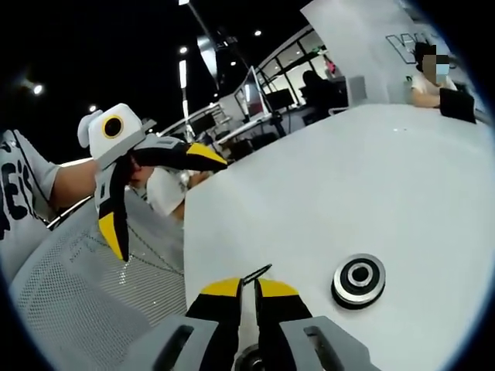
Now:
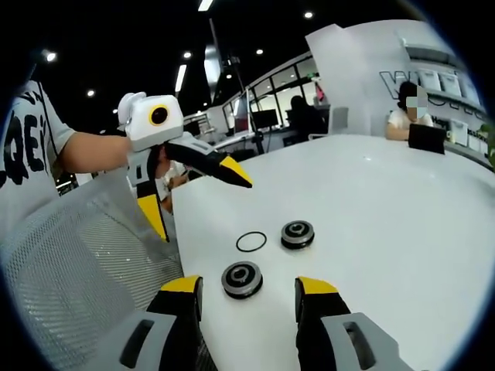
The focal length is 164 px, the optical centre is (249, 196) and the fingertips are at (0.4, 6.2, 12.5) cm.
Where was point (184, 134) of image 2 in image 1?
[148, 136]
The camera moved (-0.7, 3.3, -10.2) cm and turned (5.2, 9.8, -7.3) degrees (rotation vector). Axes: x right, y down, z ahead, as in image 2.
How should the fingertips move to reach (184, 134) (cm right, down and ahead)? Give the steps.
Same point in image 1: (148, 136)
Lens distortion: noticeable, but triangulation still works here
Corrected for the turn = (148, 136) rotated by (-5.2, -9.8, 7.3) degrees = (118, 131)
Disparity in x = 118 - 184 = -66 px
Pixels from centre = 118 - 249 = -131 px
Depth = (focal length · move right - pixels from centre · move ahead) / disparity = (164 · (-0.7) - (-131) · (-10.2)) / (-66) = (-114.8 - 1336.2) / (-66) = -1451 / (-66) = 22.0 cm
Right of the camera ≈ -9.7 cm
Down from the camera ≈ -9.3 cm
From the fingertips = (right, down, depth) - fingertips = (-9.7, -9.3, 22.0) - (0.4, 6.2, 12.5) = (-10.1, -15.5, 9.5) cm
Would closing now pinch that exact spot? no
